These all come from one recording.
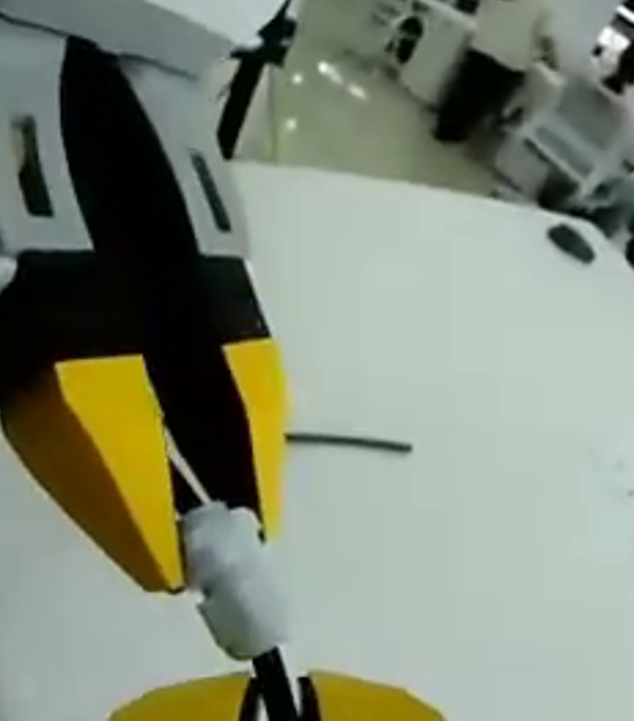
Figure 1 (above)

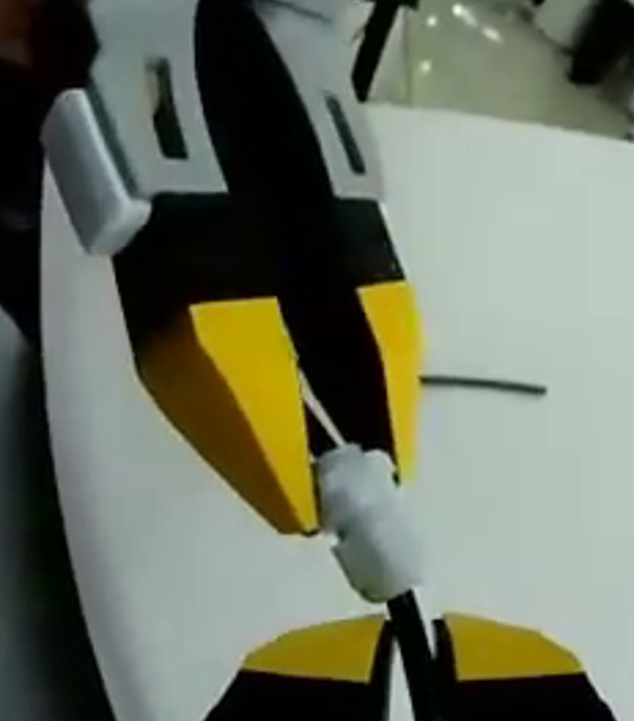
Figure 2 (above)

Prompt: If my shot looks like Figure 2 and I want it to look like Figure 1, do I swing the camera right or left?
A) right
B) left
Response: A

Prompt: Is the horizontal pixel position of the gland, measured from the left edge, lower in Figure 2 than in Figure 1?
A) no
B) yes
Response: A

